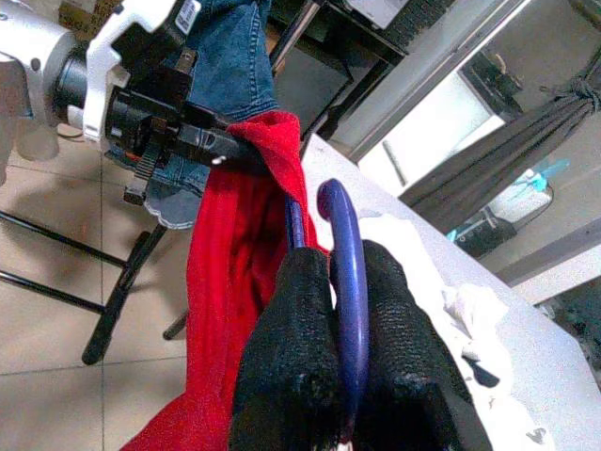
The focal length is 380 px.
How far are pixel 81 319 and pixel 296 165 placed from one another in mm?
910

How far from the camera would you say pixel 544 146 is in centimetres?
121.9

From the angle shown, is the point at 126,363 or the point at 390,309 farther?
the point at 126,363

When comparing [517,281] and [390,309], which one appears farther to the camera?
[517,281]

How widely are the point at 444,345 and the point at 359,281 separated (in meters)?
0.019

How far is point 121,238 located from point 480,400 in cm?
98.9

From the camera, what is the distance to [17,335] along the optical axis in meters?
0.817

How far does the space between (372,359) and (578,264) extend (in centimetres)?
109.4

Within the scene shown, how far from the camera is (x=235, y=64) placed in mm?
507

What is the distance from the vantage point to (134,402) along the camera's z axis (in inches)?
34.18

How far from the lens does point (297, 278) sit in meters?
0.074

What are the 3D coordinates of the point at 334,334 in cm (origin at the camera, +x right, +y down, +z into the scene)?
(0.6, 1.8, 6.4)

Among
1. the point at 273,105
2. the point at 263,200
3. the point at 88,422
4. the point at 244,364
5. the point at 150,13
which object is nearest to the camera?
the point at 244,364

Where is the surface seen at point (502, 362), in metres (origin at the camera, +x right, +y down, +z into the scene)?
(0.248, 0.168, 0.468)

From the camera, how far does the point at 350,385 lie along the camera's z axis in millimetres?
62

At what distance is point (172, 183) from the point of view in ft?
2.003

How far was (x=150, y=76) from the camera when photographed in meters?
0.217

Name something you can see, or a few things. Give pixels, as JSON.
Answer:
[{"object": "hanger", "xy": [347, 254]}]
